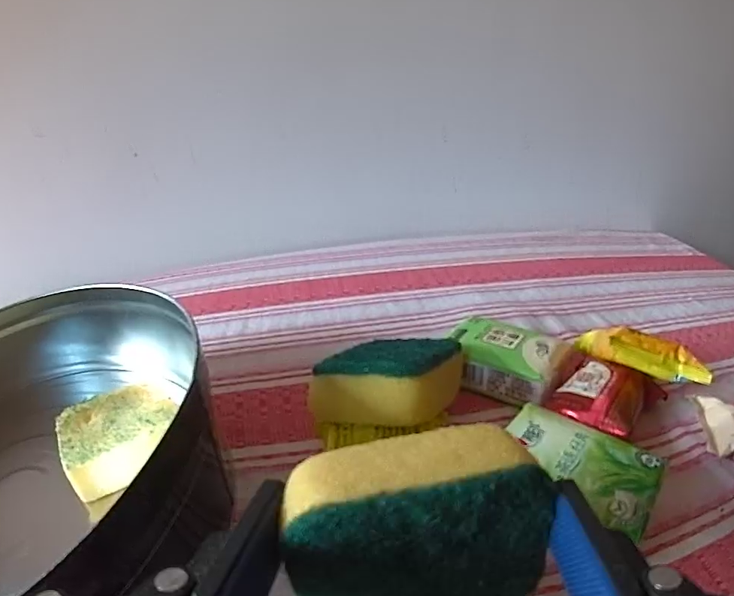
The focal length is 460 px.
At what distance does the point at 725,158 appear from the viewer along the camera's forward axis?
0.568 metres

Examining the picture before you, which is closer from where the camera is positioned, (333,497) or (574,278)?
(333,497)

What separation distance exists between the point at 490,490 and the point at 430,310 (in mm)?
258

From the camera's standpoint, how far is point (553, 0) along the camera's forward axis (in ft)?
1.426

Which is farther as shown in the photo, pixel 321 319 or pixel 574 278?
pixel 574 278

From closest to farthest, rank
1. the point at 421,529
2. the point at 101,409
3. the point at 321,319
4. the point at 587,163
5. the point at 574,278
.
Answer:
the point at 421,529
the point at 101,409
the point at 321,319
the point at 574,278
the point at 587,163

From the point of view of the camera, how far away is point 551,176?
20.73 inches

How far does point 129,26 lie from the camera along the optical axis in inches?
14.41

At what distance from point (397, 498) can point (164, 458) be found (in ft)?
0.245

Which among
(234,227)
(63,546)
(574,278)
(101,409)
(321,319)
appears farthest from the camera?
(234,227)

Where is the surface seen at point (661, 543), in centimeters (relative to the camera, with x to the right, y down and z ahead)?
(11.8, 9.6, 13.7)

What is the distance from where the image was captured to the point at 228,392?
0.845 feet

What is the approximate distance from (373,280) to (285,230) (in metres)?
0.141

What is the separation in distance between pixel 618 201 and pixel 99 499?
25.61 inches

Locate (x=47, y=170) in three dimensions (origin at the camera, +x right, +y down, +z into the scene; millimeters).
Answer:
(-349, -153, 400)

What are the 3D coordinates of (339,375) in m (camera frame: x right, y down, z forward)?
(-0.012, 0.033, 0.191)

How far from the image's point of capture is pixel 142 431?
184 millimetres

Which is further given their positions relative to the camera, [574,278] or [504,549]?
[574,278]

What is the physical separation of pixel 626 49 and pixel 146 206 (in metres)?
0.610

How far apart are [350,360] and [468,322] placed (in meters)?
0.099

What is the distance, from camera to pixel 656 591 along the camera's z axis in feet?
0.180

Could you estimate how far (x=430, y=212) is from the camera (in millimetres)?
518

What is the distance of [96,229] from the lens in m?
0.440
